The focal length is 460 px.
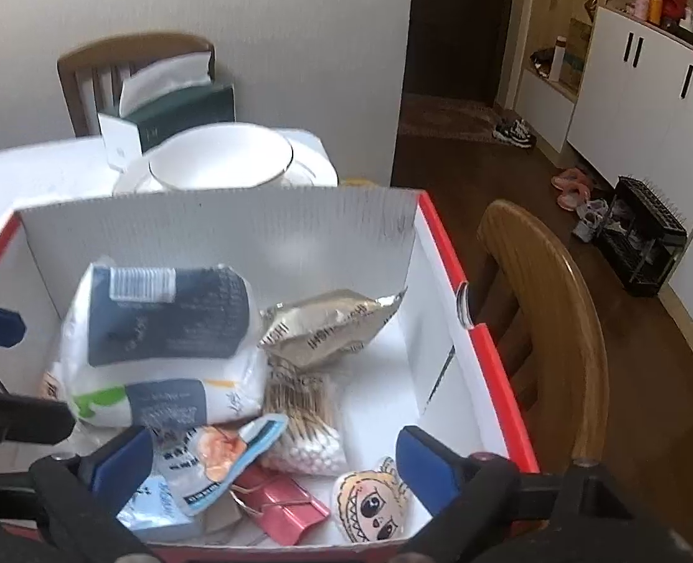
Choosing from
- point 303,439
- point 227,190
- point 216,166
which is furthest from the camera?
point 216,166

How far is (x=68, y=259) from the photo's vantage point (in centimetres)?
29.0

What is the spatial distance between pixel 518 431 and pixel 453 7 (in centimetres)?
295.7

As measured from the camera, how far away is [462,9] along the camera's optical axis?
2475 millimetres

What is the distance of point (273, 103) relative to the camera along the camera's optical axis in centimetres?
122.1

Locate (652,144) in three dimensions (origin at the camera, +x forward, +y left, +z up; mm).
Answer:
(1608, -1325, 606)

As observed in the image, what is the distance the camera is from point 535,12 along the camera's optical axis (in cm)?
236.2

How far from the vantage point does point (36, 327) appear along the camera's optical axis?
0.920 ft

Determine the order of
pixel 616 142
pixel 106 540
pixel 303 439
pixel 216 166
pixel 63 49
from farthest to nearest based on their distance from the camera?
pixel 616 142, pixel 63 49, pixel 216 166, pixel 303 439, pixel 106 540

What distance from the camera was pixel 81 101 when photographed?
1070mm

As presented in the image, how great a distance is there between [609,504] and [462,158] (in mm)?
2429

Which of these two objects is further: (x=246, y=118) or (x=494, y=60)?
(x=494, y=60)

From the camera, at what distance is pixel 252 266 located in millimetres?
320

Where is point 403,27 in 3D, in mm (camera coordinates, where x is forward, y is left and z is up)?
(1119, -174, 688)

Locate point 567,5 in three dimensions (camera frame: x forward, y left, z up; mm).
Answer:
(2143, -1349, 1623)

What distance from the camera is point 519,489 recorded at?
0.084m

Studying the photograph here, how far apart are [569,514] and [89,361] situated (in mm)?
201

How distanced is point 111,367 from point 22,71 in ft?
4.221

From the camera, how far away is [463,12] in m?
2.489

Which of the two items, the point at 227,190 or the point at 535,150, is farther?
the point at 535,150

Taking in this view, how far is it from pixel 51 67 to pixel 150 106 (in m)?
0.893

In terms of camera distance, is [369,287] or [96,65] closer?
[369,287]

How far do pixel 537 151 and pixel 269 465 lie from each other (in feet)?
9.042
